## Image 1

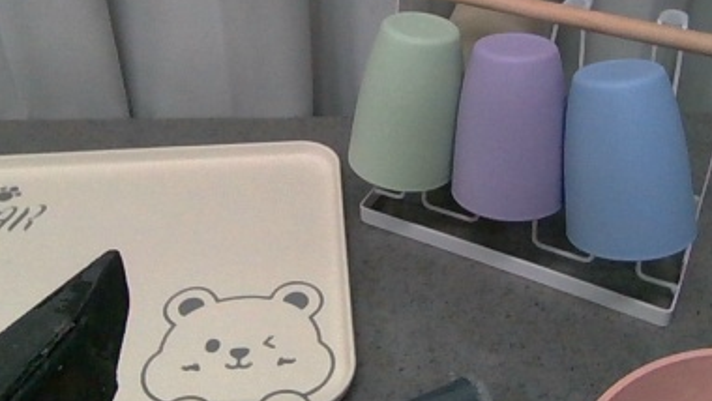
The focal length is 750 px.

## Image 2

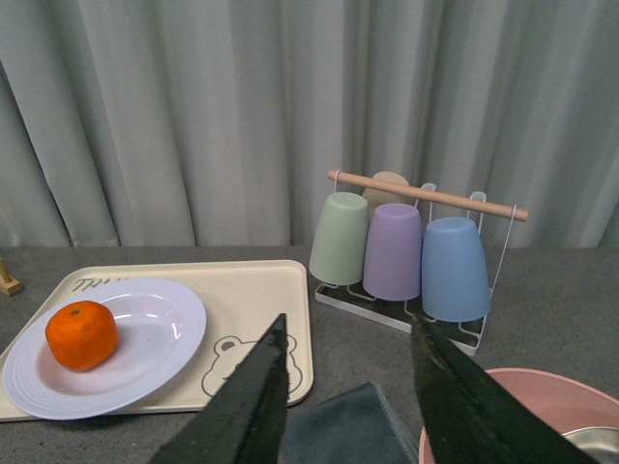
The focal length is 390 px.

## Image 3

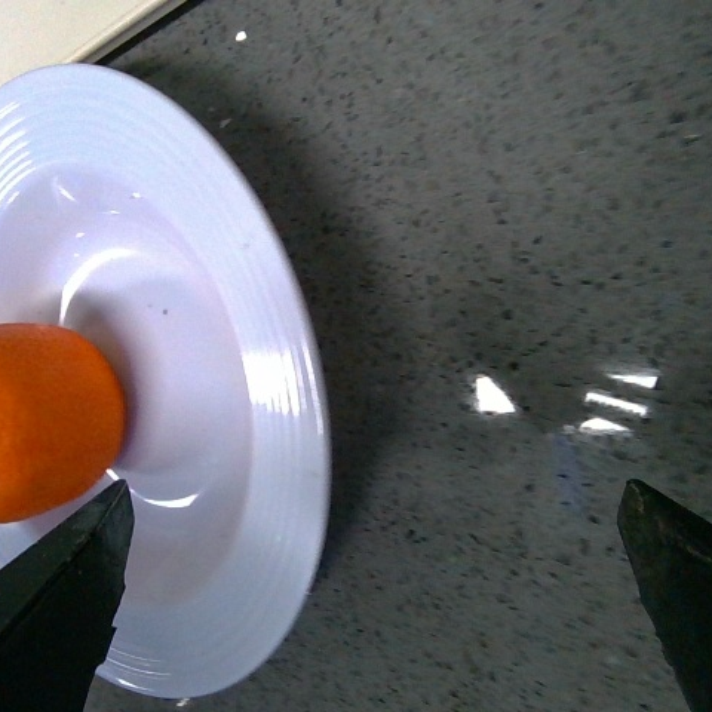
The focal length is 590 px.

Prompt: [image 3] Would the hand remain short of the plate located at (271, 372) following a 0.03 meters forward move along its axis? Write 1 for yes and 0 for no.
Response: 1

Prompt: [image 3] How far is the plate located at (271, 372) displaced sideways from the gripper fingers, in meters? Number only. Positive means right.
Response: -0.019

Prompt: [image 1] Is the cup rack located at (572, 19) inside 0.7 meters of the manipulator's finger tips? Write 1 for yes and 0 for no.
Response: 1

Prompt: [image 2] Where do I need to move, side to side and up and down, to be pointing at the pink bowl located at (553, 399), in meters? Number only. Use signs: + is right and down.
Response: (0.199, 0.213)

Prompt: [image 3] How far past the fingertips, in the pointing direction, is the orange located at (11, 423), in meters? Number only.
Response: 0.074

